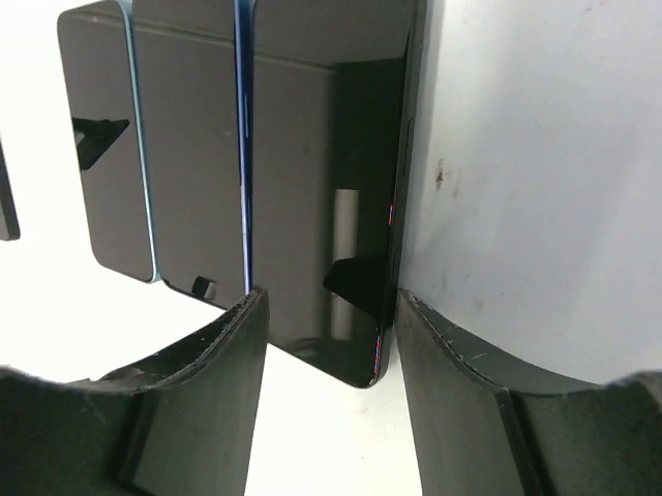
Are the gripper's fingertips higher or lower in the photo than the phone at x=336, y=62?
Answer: Lower
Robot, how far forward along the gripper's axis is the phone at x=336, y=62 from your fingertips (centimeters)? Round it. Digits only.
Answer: 5
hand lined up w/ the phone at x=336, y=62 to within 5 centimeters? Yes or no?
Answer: No
